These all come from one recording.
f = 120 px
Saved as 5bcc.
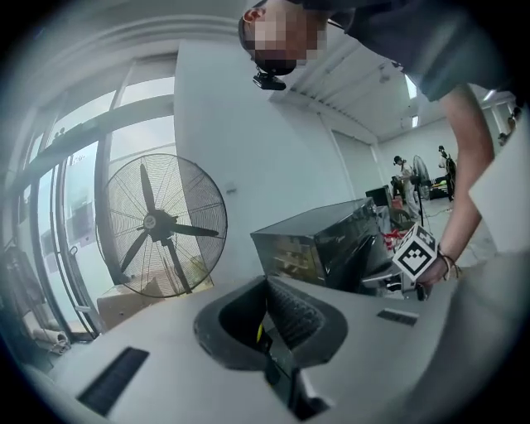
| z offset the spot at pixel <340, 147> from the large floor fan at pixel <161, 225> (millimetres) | 1566 |
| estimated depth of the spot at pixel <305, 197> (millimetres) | 1416 |
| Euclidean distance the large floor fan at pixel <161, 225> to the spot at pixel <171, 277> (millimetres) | 333 |
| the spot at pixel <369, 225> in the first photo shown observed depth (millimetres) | 474 |
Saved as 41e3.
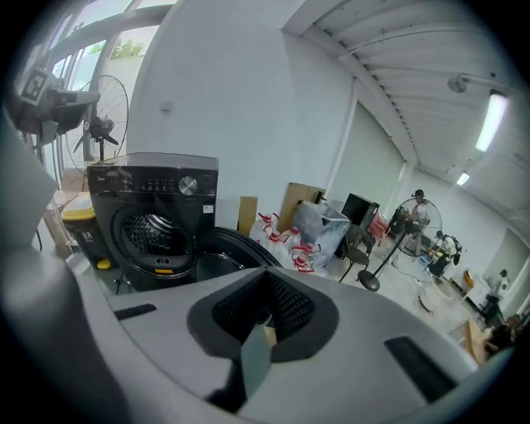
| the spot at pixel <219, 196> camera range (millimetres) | 1263 |
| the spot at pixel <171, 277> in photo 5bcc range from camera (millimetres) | 625 |
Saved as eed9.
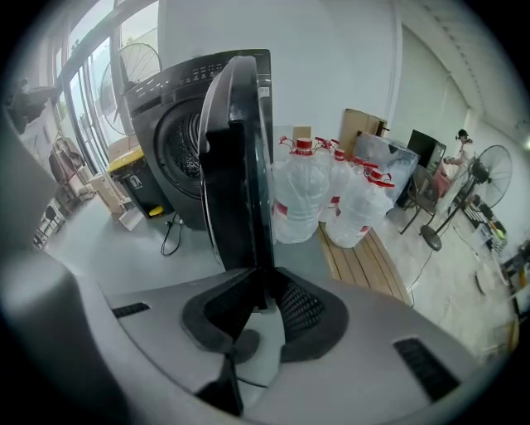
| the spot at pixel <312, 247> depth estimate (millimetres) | 694 |
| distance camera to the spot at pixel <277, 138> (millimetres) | 969 |
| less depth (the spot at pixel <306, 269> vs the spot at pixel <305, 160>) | spot at pixel <305, 160> |
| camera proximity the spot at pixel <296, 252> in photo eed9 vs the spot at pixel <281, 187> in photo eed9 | spot at pixel <281, 187> in photo eed9 |
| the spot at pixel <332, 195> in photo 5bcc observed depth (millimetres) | 1638 |
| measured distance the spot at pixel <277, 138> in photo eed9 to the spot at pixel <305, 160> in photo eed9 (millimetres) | 636 |
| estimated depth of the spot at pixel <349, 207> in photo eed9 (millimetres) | 609 |
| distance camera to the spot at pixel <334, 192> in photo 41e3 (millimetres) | 1992 |
